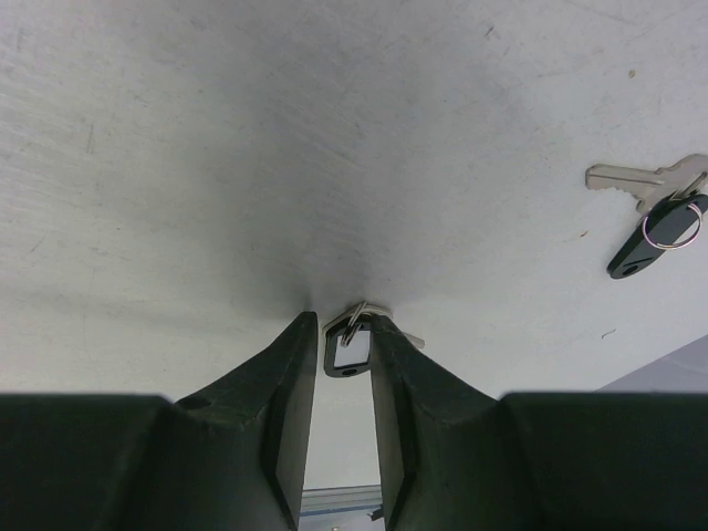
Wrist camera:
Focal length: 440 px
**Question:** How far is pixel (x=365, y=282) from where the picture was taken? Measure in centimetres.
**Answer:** 14.4

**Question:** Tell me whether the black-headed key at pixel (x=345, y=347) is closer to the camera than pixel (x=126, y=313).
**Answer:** No.

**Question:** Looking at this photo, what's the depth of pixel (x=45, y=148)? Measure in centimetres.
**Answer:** 8.2

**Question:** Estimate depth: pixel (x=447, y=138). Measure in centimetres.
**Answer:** 10.5

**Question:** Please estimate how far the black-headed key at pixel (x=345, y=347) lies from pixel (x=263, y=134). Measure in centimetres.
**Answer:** 10.0

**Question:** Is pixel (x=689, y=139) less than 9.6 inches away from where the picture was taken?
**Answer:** Yes.

